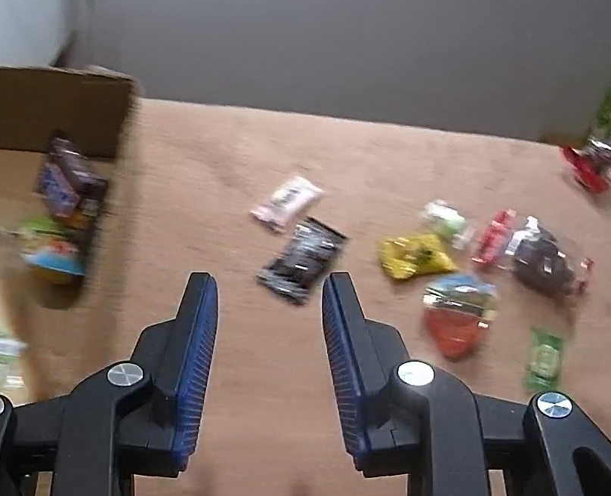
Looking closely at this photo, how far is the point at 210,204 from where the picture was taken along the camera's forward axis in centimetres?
27.7

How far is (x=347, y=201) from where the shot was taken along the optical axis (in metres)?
0.301

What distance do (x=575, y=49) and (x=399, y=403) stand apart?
96.4 centimetres

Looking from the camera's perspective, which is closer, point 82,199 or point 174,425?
point 174,425

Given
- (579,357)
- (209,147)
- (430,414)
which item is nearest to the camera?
(430,414)

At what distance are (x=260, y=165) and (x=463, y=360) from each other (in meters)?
0.179

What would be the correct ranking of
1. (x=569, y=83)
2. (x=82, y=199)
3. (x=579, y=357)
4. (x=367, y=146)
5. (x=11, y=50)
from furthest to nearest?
(x=569, y=83)
(x=11, y=50)
(x=367, y=146)
(x=579, y=357)
(x=82, y=199)

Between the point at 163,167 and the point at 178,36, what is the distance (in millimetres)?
510

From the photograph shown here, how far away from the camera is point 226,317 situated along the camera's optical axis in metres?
0.230

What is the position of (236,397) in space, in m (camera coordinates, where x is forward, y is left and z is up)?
(0.203, 0.030, -0.069)

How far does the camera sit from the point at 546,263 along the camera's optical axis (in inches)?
10.59

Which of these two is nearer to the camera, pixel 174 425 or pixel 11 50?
pixel 174 425

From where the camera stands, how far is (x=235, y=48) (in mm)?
718

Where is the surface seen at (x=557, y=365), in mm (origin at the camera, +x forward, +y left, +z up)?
(241, -148, -75)

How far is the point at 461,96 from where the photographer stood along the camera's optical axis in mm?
833

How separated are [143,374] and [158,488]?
11.9 cm

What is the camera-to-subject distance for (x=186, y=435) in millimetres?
75

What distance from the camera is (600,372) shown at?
0.799 ft

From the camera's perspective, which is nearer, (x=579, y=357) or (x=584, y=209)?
(x=579, y=357)

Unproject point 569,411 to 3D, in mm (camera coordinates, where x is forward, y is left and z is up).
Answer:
(71, -47, -31)

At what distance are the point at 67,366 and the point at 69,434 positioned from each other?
0.146 meters

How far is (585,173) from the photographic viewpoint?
360 mm

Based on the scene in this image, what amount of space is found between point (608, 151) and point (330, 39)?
51.1 cm
